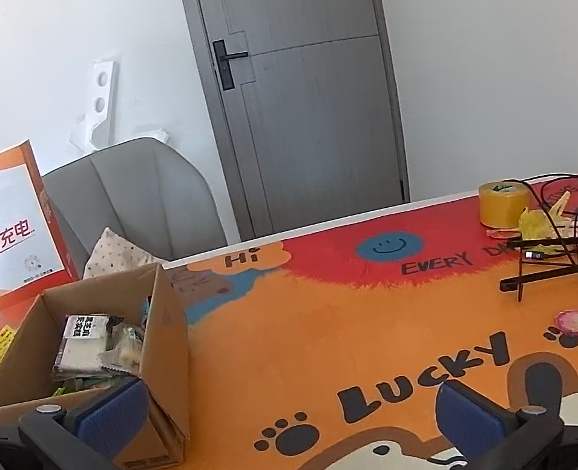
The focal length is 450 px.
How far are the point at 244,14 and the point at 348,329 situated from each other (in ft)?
5.834

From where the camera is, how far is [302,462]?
0.318m

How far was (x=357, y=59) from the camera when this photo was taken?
1.990 m

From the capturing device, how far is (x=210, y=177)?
82.58 inches

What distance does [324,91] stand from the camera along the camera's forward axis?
2.028 meters

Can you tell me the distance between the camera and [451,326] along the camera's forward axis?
0.432m

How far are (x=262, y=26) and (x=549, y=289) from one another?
5.887 feet

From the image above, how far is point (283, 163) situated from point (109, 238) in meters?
1.223

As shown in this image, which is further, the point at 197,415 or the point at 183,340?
the point at 183,340

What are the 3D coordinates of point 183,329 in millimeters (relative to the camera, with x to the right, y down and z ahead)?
(-111, 98, 462)

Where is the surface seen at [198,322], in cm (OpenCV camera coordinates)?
(-11.1, 10.6, 53.8)

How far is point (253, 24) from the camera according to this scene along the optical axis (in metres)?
1.872

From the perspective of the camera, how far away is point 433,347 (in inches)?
16.15

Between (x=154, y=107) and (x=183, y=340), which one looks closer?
(x=183, y=340)

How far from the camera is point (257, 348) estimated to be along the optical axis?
1.535 ft

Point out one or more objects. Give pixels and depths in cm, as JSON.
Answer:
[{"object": "grey chair", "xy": [132, 201], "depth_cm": 110.0}, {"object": "black stand", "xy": [573, 266], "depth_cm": 45.2}]

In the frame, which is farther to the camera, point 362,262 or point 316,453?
point 362,262

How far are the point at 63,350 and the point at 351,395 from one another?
0.289 metres
